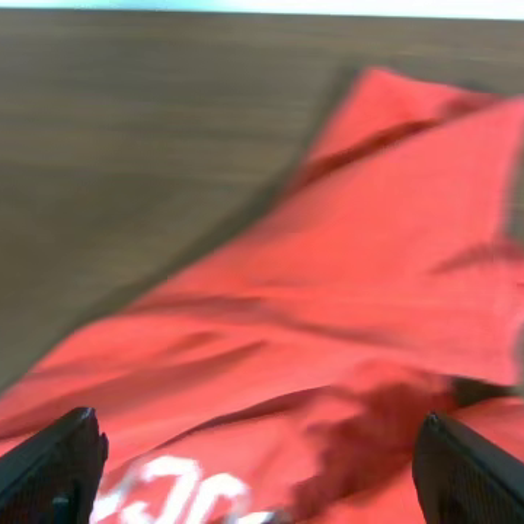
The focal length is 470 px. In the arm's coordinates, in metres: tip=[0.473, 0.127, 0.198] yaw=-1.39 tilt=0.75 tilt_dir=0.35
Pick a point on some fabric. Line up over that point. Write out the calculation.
Fabric: pixel (262, 380)
Going straight down, the gripper lands at: (306, 421)
Offset right in the picture ~ -0.025 m
Offset up in the picture ~ 0.022 m
Picture right, in the arm's axes = (cos(yaw), sin(yaw)) = (cos(-1.39), sin(-1.39)) = (0.180, -0.984)
Picture up, in the arm's axes = (-sin(yaw), cos(yaw)) = (0.984, 0.180)
Move = offset right * picture right + offset up * picture up = -0.025 * (0.180, -0.984) + 0.022 * (0.984, 0.180) = (0.017, 0.029) m
New position = tip + move = (0.473, 0.127) + (0.017, 0.029) = (0.490, 0.156) m
Distance to move = sqrt(0.017**2 + 0.029**2) = 0.034 m
Lined up before moving (within 0.02 m)? 0.034 >= 0.02, so no
